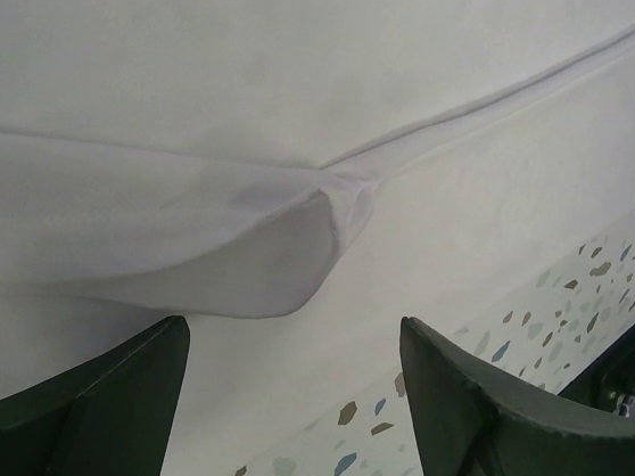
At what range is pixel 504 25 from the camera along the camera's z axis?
0.639 feet

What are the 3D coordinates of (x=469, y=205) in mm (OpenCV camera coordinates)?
(78, -17, 229)

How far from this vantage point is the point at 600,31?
9.12 inches

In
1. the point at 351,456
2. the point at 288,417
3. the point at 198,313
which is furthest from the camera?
the point at 351,456

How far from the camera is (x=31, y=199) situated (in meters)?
0.125

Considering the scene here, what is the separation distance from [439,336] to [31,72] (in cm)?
12.7

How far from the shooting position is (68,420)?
7.4 cm

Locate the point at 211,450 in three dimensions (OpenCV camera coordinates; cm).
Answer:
(-4.9, 9.7, 19.9)

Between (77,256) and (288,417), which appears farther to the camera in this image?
(288,417)

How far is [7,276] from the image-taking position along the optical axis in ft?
0.423

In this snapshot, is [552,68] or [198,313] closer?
[198,313]

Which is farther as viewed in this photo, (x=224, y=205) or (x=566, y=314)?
(x=566, y=314)

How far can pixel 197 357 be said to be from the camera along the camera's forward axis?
0.175m

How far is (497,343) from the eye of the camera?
304mm

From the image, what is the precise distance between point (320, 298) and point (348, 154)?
65 mm

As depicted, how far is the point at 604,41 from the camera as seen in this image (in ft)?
0.782

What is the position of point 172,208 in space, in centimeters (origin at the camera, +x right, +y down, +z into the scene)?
(-4.8, -1.0, 14.8)

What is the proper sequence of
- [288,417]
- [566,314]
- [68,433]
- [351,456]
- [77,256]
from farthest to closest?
1. [566,314]
2. [351,456]
3. [288,417]
4. [77,256]
5. [68,433]

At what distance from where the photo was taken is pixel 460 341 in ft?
0.907

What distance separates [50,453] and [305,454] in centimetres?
19.1

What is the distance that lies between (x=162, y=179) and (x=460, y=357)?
103mm

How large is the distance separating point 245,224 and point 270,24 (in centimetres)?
6.8

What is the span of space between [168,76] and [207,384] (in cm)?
12.0
